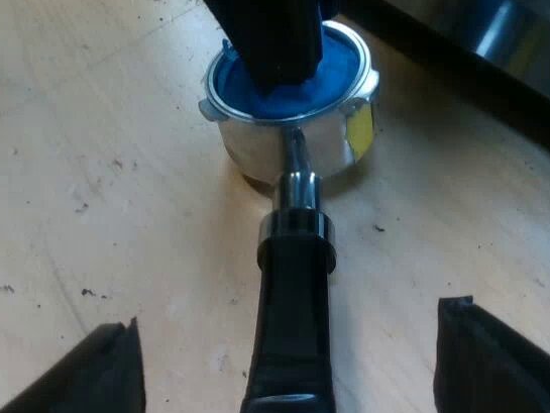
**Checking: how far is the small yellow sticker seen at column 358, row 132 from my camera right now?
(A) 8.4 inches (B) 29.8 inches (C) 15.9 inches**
A

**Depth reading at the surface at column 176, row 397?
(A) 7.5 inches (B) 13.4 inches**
A

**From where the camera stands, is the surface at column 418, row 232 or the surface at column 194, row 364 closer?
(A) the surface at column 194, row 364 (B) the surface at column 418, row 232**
A

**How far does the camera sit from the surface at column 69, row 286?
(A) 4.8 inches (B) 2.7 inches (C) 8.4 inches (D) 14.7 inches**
C

